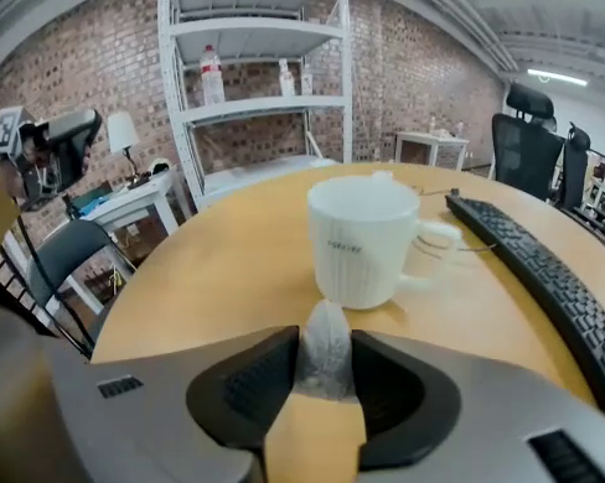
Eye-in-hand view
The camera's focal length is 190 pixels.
the cup distance to camera	11 centimeters
closer: point [396, 273] or point [195, 248]	Point [396, 273]
